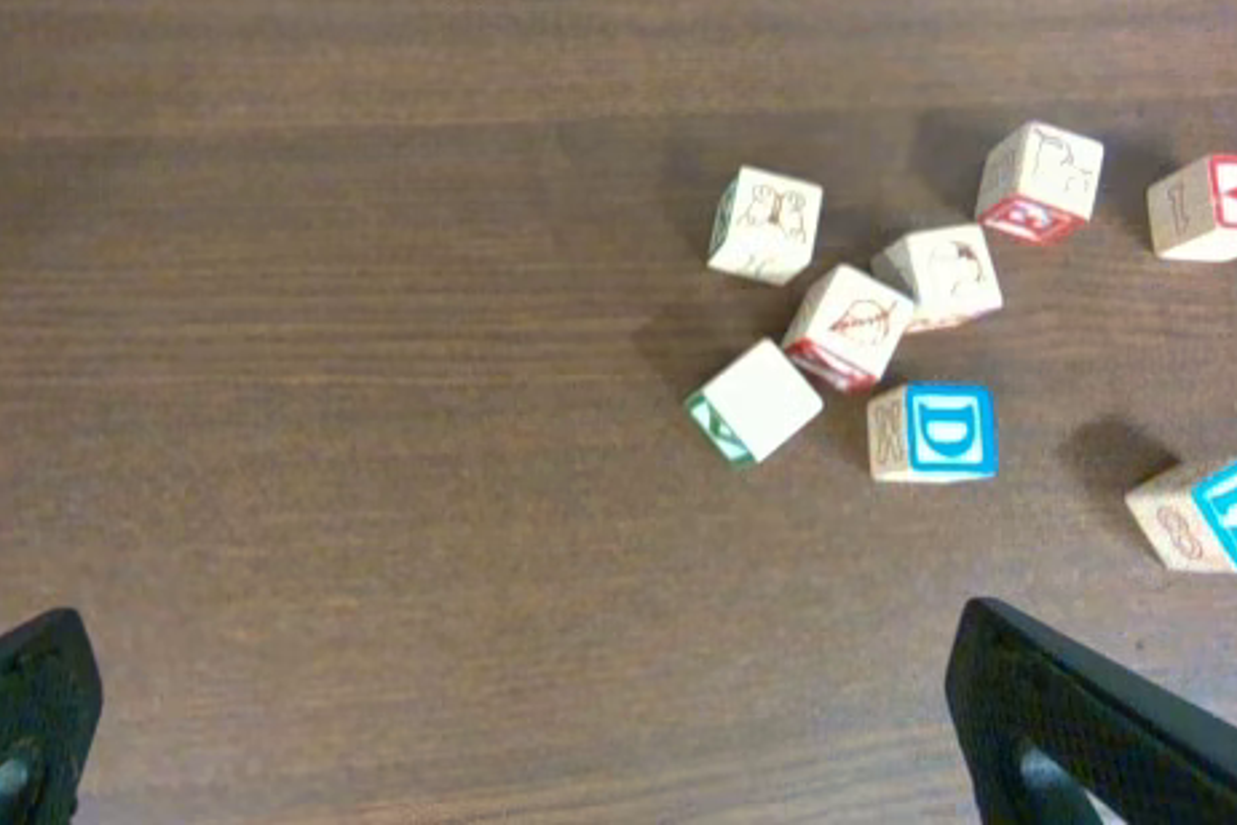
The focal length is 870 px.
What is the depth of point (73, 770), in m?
0.091
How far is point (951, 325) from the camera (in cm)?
33.1
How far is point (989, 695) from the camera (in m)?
0.088
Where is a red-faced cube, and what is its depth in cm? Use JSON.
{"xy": [1042, 164], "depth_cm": 31.6}
